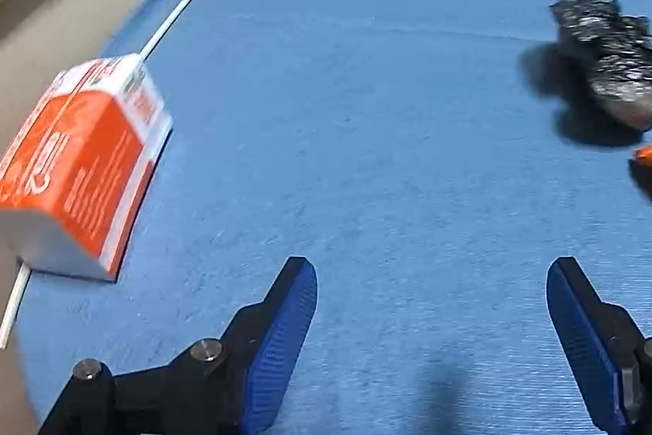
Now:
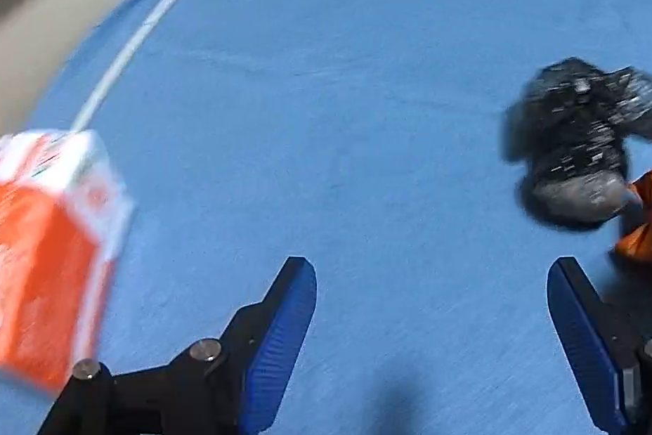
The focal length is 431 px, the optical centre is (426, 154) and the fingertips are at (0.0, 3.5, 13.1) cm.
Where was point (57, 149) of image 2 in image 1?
[112, 66]
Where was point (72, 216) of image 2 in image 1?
[122, 114]
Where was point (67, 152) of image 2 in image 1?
[120, 66]
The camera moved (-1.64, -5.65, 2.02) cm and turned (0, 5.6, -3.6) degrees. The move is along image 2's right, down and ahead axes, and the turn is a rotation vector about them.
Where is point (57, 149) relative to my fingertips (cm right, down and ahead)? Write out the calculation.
Match in image 1: (112, 66)
Lens distortion: too large to triangulate
Estimated depth ≈ 16.6 cm
Right of the camera ≈ -19.6 cm
Down from the camera ≈ -0.3 cm
From the fingertips = (right, down, depth) - fingertips = (-19.6, -0.3, 16.6) - (0.0, 3.5, 13.1) = (-19.6, -3.8, 3.5) cm
If I closed now, would that point be between the fingertips? no
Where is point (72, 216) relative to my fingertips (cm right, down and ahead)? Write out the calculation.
Match in image 1: (122, 114)
Lens distortion: too large to triangulate
Estimated depth ≈ 16.0 cm
Right of the camera ≈ -17.8 cm
Down from the camera ≈ 3.1 cm
From the fingertips = (right, down, depth) - fingertips = (-17.8, 3.1, 16.0) - (0.0, 3.5, 13.1) = (-17.8, -0.4, 2.9) cm
If I closed now, would that point be between the fingertips? no
